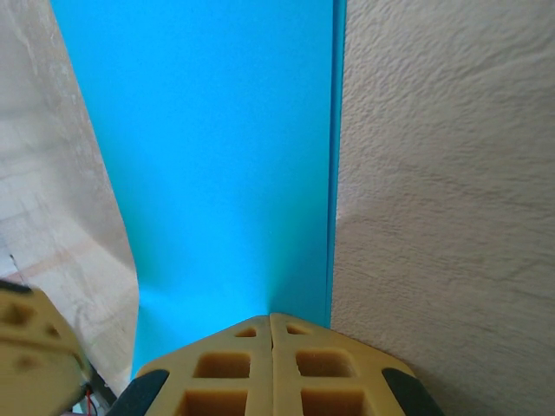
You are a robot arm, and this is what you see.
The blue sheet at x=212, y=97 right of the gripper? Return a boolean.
False
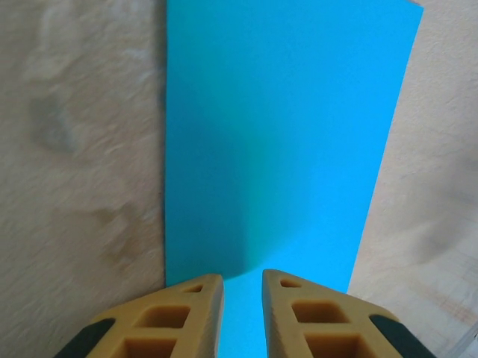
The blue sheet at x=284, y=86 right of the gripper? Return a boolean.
True
